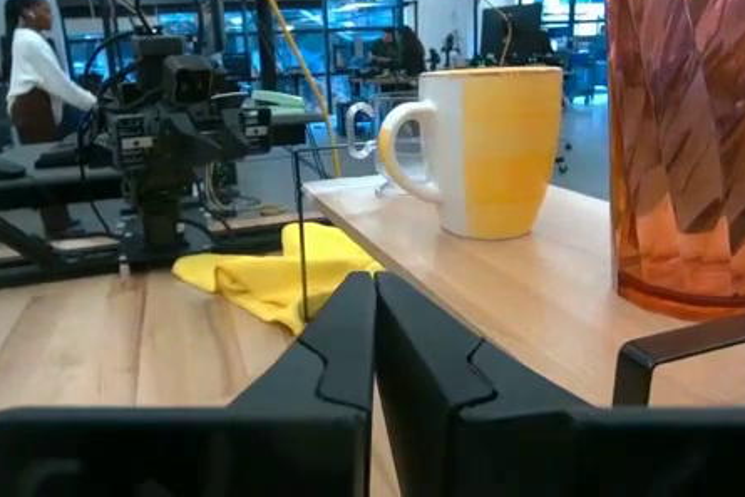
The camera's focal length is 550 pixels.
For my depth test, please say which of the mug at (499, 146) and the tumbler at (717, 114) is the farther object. The mug is the more distant one.
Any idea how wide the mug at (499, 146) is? 109 mm wide.
